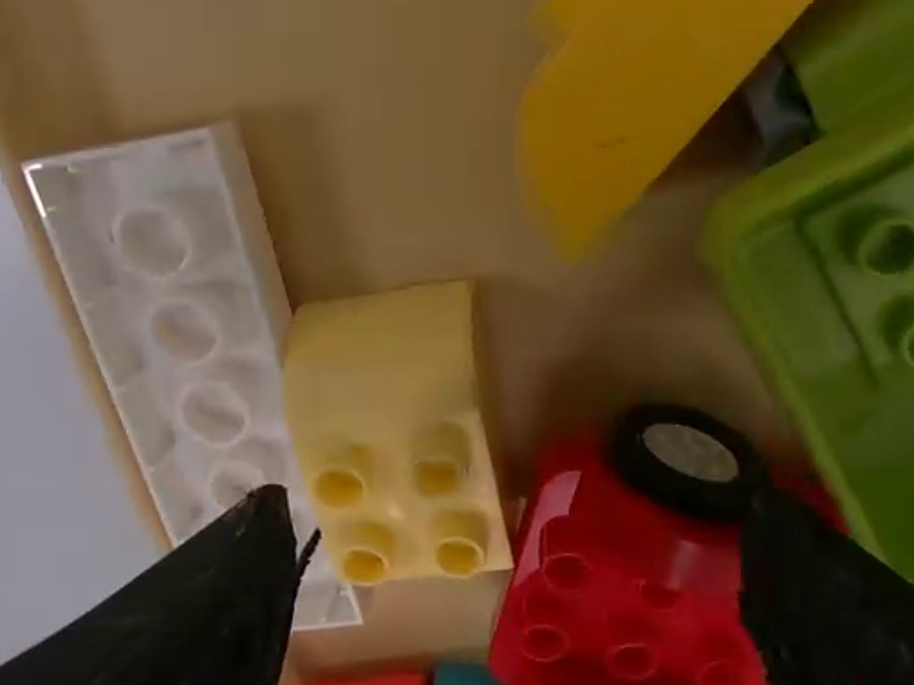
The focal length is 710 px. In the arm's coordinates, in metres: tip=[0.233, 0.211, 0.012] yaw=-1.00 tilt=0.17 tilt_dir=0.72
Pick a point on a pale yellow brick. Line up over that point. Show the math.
Pale yellow brick: at (391, 393)
Going straight down, the gripper lands at: (518, 388)
Offset right in the image ≈ -0.020 m
Offset up in the image ≈ 0.008 m
Image right, in the arm's axes = (cos(yaw), sin(yaw)) = (cos(-1.00), sin(-1.00)) = (0.540, -0.841)
Image up, in the arm's axes = (-sin(yaw), cos(yaw)) = (0.841, 0.540)
Move = offset right × image right + offset up × image up = -0.020 × (0.540, -0.841) + 0.008 × (0.841, 0.540) = (-0.004, 0.021) m
Target = tip + move = (0.233, 0.211) + (-0.004, 0.021) = (0.229, 0.232) m
Length of the move = √((-0.004)² + 0.021²) = 0.021 m
Lined up before the move (within 0.02 m)? 0.021 ≥ 0.02, so no
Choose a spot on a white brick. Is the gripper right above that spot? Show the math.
White brick: at (179, 320)
Going straight down, the gripper lands at: (518, 388)
Offset right in the image ≈ -0.057 m
Offset up in the image ≈ 0.018 m
Image right, in the arm's axes = (cos(yaw), sin(yaw)) = (cos(-1.00), sin(-1.00)) = (0.540, -0.841)
Image up, in the arm's axes = (-sin(yaw), cos(yaw)) = (0.841, 0.540)
Move = offset right × image right + offset up × image up = -0.057 × (0.540, -0.841) + 0.018 × (0.841, 0.540) = (-0.016, 0.058) m
Target = tip + move = (0.233, 0.211) + (-0.016, 0.058) = (0.217, 0.269) m
Length of the move = √((-0.016)² + 0.058²) = 0.060 m
Lined up (within 0.02 m)? 0.060 ≥ 0.02, so no
